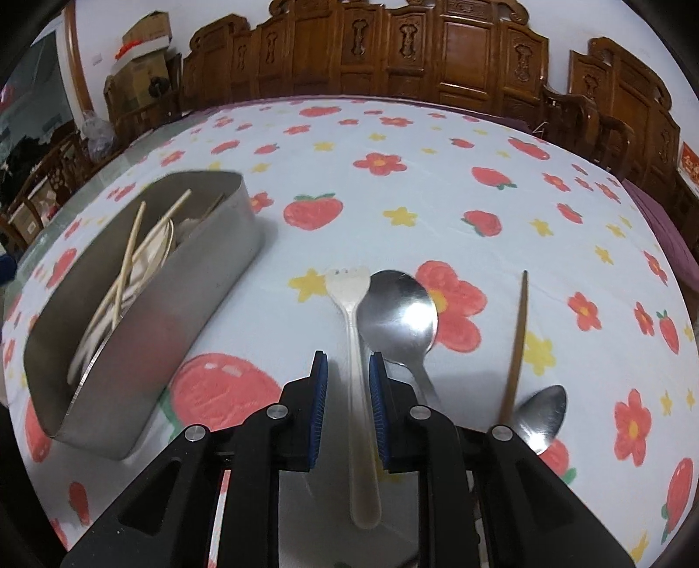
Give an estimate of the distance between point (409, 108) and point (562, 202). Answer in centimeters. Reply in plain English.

In the real scene, point (409, 108) and point (562, 202) are separated by 35.1 cm, point to point.

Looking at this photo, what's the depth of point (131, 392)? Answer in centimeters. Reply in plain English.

Point (131, 392) sits 10.2 cm from the camera.

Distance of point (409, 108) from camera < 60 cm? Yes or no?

yes

